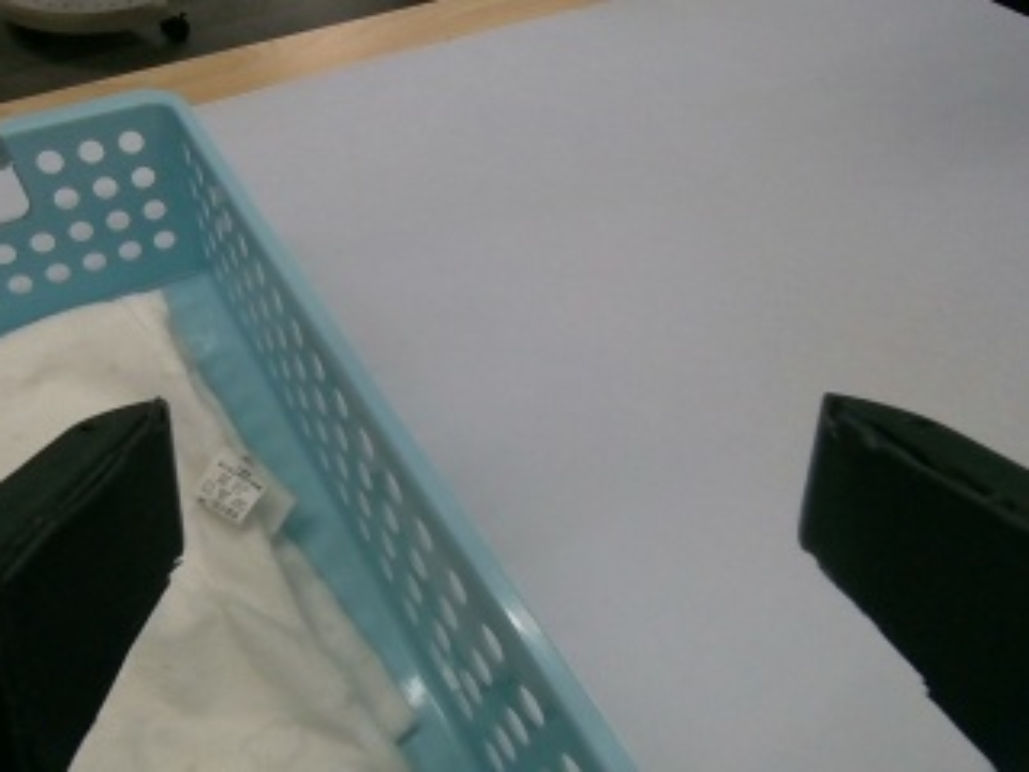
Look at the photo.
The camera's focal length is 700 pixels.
Q: In the real world, how wide is the small white tag?
A: 3.3 centimeters
B: 1.8 centimeters
A: B
Q: I want to know how far the white cloth is from the camera.
A: 41.7 centimeters
B: 28.2 centimeters
C: 61.6 centimeters
D: 19.1 centimeters
A: D
